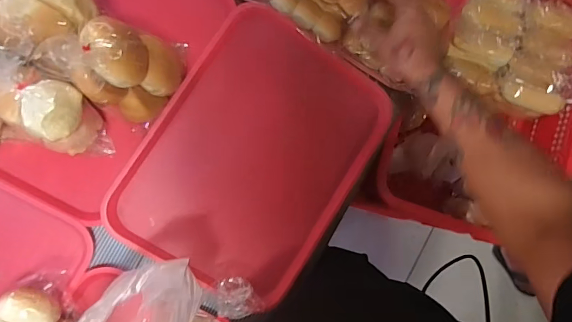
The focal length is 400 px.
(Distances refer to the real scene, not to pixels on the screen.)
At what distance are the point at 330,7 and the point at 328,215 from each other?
337 millimetres

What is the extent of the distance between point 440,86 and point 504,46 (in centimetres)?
44.4

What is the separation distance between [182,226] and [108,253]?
0.381ft

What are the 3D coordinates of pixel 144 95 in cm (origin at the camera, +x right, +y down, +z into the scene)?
(-19.7, -9.1, 57.6)

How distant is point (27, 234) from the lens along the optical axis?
0.619 metres

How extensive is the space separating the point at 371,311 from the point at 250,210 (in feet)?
0.818

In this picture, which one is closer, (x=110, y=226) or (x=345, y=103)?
(x=110, y=226)

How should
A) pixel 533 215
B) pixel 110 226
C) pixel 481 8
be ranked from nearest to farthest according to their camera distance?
pixel 533 215 → pixel 110 226 → pixel 481 8

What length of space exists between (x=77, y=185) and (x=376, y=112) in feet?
1.561

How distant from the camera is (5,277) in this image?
60.4 cm

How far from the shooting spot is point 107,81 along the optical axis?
510 mm

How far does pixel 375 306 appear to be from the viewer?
627 mm

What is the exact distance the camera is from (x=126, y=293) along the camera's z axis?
1.472ft

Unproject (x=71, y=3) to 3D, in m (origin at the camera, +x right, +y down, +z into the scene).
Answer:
(-0.259, -0.190, 0.505)

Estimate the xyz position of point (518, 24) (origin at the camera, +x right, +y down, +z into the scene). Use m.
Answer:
(0.460, -0.271, 0.777)

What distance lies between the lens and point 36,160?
2.004 feet

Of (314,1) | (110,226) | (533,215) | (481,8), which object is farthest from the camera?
(481,8)

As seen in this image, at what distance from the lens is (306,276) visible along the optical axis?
0.662 m

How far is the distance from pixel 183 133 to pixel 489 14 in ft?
2.024

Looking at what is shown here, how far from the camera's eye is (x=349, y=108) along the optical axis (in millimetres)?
668

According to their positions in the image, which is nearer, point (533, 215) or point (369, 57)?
point (533, 215)

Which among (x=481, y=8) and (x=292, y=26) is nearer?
(x=292, y=26)

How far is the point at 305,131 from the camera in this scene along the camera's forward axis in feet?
2.191
